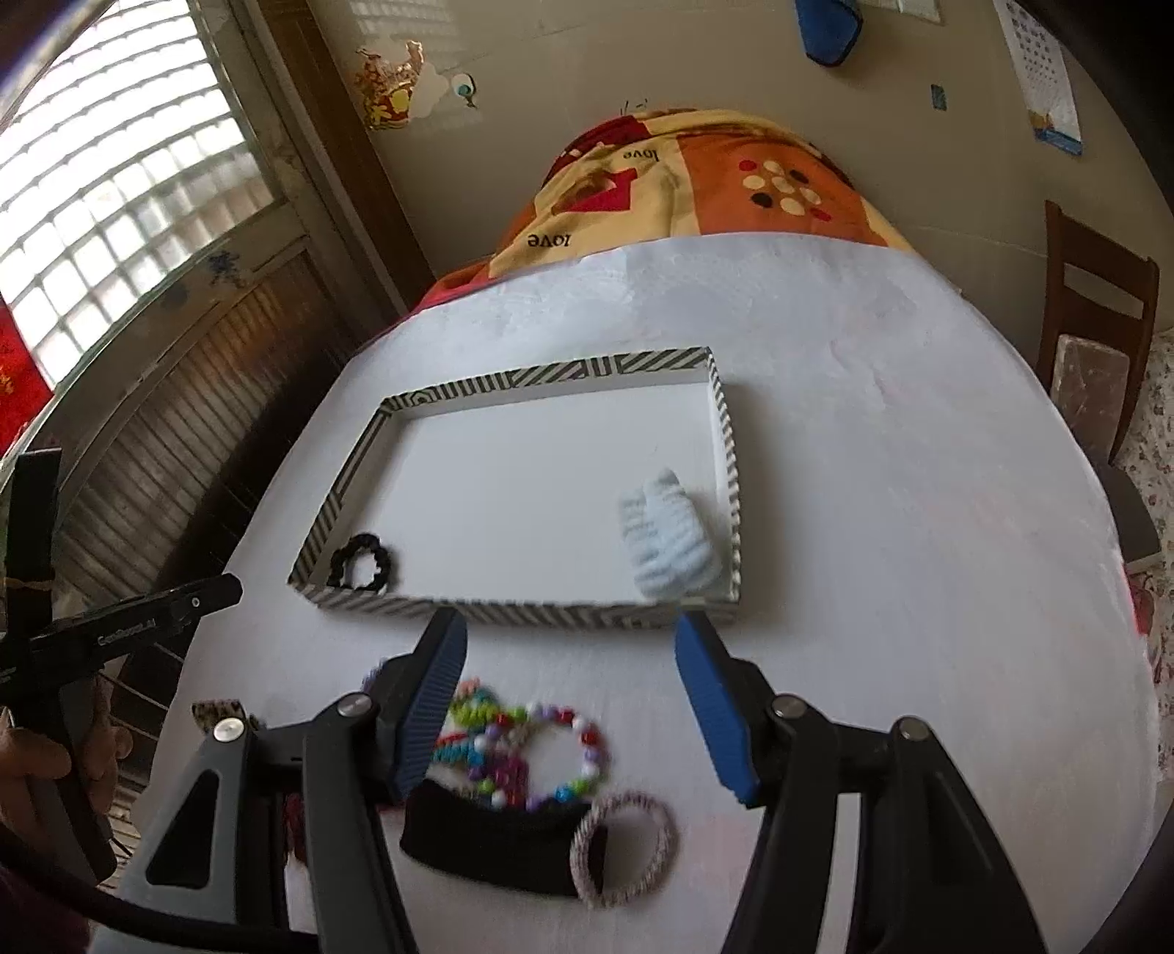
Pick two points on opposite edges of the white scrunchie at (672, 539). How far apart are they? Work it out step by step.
Physical size: about 4.5 cm
Edges: (629, 557), (701, 521)
Apparent size = sqrt((701 - 629)^2 + (557 - 521)^2) = 80 px
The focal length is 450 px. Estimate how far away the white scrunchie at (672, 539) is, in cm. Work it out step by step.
Depth = focal length * physical size / apparent size = 450 * 4.5 / 80 = 25.3 cm
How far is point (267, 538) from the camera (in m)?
0.408
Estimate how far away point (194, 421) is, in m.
0.441
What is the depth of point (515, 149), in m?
0.598
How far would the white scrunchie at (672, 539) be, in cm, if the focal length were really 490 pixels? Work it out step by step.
Depth = focal length * physical size / apparent size = 490 * 4.5 / 80 = 27.6 cm
